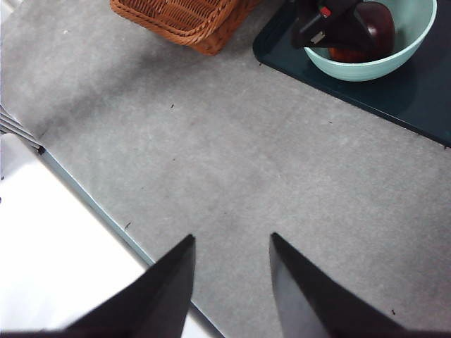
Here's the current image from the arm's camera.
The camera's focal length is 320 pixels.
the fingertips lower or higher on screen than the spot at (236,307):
higher
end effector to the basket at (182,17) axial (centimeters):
39
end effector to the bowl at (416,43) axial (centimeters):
18
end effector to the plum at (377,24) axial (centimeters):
21
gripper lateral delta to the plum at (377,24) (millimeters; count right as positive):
130
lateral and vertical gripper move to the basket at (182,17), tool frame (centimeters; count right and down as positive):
[-7, -11]
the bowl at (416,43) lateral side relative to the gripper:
right
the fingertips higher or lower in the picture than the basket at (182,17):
lower
